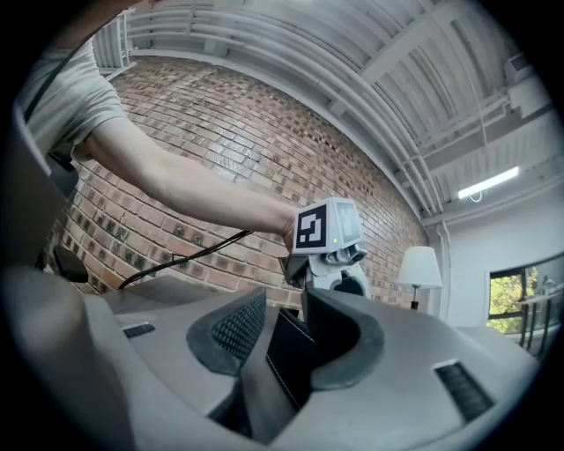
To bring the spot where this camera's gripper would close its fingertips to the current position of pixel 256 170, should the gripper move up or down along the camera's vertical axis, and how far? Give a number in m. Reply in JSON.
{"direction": "up", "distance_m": 0.322}

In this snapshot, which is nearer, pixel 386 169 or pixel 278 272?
pixel 278 272

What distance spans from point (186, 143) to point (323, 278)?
770 mm

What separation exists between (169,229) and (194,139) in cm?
45.2

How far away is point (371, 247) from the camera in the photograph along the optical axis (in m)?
0.913

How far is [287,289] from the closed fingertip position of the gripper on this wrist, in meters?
0.509

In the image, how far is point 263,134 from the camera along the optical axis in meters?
0.710

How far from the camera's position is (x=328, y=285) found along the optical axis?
15.9 cm

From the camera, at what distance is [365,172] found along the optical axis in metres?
1.181

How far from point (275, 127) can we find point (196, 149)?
53.2 cm

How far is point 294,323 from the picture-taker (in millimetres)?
143

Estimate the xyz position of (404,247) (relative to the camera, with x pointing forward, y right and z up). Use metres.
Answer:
(1.283, 1.494, -0.291)

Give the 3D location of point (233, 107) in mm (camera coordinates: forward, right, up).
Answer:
(667, -323, 753)

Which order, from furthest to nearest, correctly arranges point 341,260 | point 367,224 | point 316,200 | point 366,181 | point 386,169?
point 386,169
point 366,181
point 367,224
point 316,200
point 341,260

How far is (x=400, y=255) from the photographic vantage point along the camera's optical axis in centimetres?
116.8

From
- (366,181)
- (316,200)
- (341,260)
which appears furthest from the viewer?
(366,181)

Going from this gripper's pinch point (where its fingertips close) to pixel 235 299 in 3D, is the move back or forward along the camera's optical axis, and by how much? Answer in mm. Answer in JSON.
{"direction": "back", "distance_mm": 27}

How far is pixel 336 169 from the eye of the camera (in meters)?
0.938

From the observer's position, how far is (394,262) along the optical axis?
106.5 centimetres

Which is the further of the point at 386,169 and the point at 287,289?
the point at 386,169

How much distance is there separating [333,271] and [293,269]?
55 millimetres

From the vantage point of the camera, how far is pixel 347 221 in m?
0.170

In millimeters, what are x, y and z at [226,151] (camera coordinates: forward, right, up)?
(582, -278, 363)

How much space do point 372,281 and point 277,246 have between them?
0.806 meters

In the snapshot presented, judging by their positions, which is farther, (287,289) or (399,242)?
(399,242)

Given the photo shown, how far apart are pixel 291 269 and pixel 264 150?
0.703 meters

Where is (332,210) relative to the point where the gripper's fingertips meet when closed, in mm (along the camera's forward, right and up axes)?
(48, 67, 70)
